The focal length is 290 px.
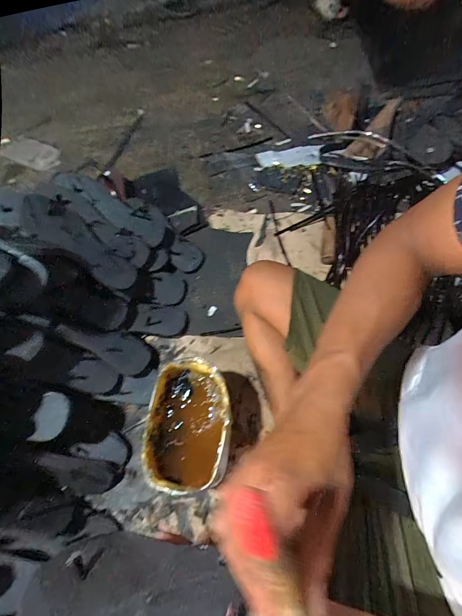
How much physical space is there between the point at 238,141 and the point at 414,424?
99.3cm

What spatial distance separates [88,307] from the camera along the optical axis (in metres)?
0.579

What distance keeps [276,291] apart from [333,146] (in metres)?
0.600

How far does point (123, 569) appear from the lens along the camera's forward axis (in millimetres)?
248

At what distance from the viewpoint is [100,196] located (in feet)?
2.162

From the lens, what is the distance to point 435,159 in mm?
796

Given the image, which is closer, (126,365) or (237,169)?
(126,365)

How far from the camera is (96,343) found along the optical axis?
1.894 ft

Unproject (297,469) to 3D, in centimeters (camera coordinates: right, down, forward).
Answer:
(4.7, 11.4, 20.6)

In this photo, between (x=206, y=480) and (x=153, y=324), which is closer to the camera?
(x=206, y=480)

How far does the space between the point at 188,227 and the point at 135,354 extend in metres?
0.336

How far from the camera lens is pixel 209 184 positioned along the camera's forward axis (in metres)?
0.835

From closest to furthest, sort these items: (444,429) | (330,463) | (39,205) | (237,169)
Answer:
1. (330,463)
2. (444,429)
3. (39,205)
4. (237,169)

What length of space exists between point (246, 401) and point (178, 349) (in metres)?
0.183

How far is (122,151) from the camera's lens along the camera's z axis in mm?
907

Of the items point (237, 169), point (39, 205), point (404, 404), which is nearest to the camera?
point (404, 404)

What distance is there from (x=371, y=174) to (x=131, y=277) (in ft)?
2.208

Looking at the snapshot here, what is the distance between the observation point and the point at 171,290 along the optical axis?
2.196 feet

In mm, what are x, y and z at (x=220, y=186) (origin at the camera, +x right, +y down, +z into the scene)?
(-31, -348, 836)

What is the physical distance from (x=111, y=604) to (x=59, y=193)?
0.647 m

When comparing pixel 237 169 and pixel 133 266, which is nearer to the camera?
pixel 133 266

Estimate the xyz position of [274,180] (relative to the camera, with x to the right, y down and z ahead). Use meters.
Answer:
(0.125, -0.366, 0.833)

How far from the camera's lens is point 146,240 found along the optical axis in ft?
2.198
